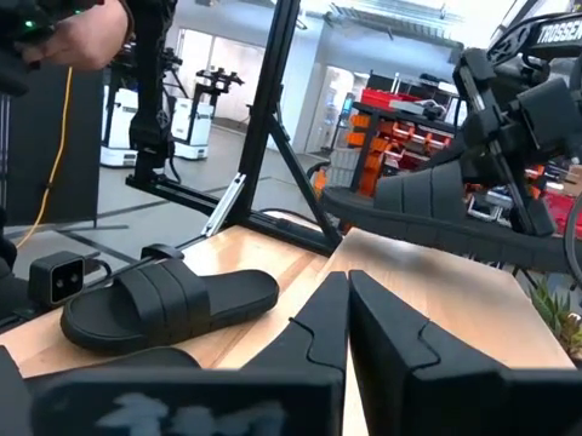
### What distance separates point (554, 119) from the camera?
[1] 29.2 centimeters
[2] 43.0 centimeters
[1]

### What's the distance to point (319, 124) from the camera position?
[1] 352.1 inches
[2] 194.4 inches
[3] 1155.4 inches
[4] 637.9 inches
[2]

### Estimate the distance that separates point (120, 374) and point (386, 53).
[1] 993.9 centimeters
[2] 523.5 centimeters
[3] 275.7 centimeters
[2]

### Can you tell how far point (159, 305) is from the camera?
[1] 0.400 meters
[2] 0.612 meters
[1]

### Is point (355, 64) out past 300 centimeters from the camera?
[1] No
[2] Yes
[2]

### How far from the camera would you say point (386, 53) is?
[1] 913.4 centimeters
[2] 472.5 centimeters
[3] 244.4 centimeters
[2]

